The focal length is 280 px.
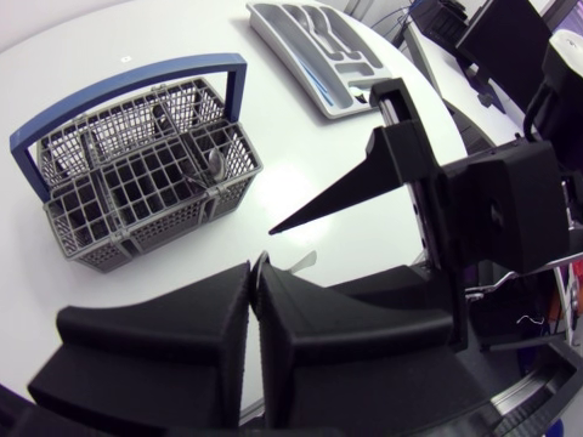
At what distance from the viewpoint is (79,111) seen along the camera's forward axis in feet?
0.444

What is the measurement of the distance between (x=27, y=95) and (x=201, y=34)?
1.301ft

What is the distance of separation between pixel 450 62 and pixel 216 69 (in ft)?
4.181

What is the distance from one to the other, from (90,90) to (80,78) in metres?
0.369

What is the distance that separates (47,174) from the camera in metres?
0.193

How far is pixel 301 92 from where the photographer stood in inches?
20.12

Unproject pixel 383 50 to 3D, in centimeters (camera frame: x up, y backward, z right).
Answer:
(52.5, -73.0, 31.3)

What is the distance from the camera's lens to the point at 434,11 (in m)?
0.859

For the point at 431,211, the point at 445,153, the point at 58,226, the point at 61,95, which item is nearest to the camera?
the point at 431,211

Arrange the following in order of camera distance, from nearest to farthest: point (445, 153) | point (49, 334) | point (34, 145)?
point (49, 334)
point (34, 145)
point (445, 153)

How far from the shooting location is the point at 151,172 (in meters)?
0.233

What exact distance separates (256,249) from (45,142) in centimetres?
30.3

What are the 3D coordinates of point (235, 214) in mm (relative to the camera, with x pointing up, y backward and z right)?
(6, -380, -79)

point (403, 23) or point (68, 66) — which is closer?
point (68, 66)

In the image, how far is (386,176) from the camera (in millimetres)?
130

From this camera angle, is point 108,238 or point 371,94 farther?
point 108,238

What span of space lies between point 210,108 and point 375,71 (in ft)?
1.531

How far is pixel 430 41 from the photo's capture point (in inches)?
38.67

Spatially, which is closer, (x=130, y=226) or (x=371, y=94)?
(x=371, y=94)

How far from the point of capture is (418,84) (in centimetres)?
72.6

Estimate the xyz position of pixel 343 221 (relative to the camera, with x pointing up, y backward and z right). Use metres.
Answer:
(-0.006, -0.442, 0.084)

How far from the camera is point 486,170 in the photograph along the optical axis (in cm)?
9.1

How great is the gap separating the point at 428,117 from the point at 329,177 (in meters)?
0.438
